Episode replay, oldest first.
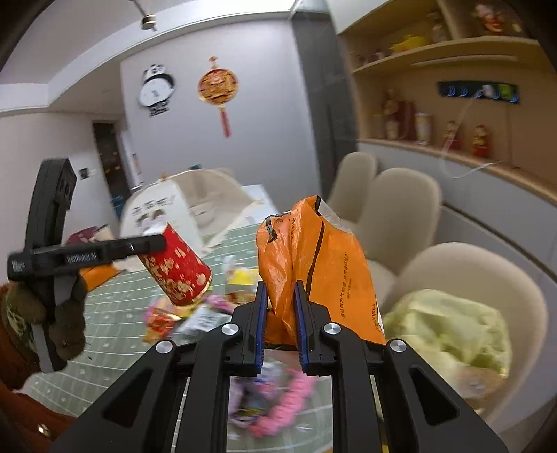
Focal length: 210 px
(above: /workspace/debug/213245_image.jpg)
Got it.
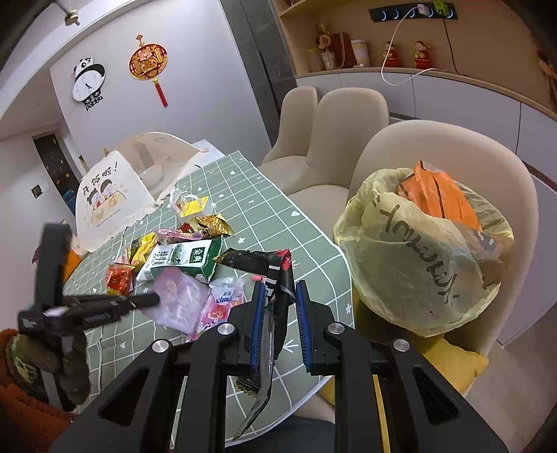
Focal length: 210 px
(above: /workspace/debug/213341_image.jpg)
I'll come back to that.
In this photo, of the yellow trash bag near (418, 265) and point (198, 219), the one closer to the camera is the yellow trash bag near (418, 265).
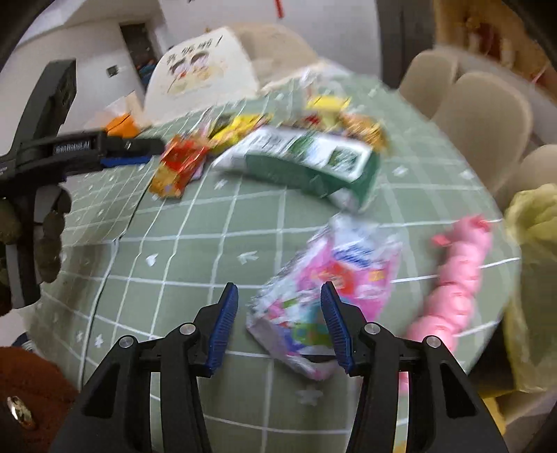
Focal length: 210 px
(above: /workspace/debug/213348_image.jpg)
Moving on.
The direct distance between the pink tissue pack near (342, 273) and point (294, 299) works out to 4 cm.
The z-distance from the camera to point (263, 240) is 17 cm.
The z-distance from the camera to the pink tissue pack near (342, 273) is 13 cm.
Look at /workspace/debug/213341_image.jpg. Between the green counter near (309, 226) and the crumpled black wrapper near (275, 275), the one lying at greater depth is the green counter.
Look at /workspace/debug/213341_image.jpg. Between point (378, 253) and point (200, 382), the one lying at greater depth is point (378, 253).
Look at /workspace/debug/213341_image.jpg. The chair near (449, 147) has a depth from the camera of 25 cm.
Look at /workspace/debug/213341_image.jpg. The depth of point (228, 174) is 57 cm.
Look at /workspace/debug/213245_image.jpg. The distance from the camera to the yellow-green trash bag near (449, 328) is 20 cm.
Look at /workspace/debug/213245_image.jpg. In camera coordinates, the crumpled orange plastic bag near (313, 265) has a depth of 13 cm.
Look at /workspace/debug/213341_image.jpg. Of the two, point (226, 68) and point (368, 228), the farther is point (226, 68).
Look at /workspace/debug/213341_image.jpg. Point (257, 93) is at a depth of 168 cm.
